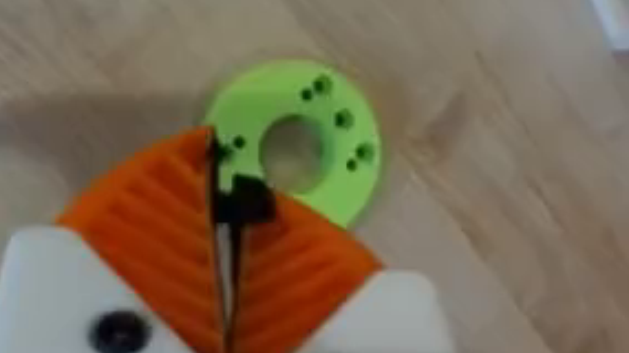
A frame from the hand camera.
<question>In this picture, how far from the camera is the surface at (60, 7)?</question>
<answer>35.9 cm</answer>
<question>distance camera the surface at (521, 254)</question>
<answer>44.7 cm</answer>
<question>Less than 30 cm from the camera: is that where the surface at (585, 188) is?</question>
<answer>no</answer>
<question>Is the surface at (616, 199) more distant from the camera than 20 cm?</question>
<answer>yes</answer>
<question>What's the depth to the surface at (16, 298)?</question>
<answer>14.5 cm</answer>
